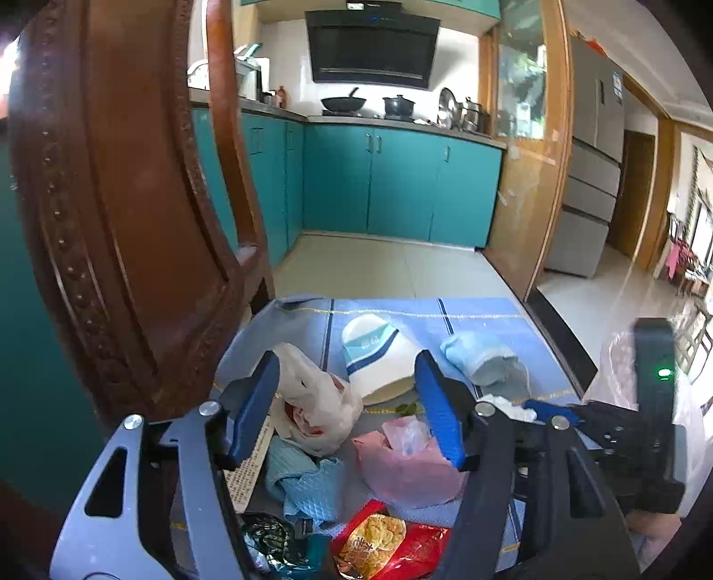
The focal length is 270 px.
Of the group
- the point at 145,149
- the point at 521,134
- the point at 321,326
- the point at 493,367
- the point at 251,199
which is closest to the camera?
the point at 145,149

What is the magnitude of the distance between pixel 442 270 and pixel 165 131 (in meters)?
1.519

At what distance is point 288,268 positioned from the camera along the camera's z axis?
1391mm

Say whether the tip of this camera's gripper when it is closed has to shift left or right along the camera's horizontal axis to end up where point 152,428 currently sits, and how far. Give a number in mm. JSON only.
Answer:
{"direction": "left", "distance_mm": 61}

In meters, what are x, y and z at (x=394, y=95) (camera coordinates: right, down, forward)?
(0.362, -1.436, 1.669)

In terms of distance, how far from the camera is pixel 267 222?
1.122 m

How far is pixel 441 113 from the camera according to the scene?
1.557 m

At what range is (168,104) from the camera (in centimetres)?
14.5

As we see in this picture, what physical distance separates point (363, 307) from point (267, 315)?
5.42 inches

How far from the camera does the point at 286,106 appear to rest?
5.846ft

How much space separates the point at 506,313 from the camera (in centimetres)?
38.3

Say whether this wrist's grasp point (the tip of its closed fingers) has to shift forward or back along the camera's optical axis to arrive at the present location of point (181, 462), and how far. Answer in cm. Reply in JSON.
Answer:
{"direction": "back", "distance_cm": 8.3}

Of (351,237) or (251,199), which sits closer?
(251,199)

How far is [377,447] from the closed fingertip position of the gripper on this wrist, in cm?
8.6

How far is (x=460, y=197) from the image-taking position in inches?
62.85

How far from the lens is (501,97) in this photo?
4.436 feet

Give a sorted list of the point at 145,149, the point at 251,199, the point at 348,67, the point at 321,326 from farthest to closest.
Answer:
the point at 348,67, the point at 321,326, the point at 251,199, the point at 145,149

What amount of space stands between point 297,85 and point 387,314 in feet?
7.020

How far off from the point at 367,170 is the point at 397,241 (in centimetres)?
50.9

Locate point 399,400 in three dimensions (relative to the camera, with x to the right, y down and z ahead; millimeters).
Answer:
(53, 114, 255)

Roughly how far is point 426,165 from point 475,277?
74.0cm

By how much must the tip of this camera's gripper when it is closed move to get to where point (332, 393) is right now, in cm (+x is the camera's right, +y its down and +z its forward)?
(-0.9, 4.0, 5.3)

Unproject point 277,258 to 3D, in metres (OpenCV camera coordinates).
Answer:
(-0.338, -0.145, 1.322)

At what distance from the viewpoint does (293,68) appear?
163.4 centimetres

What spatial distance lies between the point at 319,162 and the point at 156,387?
1.658 metres

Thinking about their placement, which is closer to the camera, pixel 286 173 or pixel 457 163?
pixel 286 173
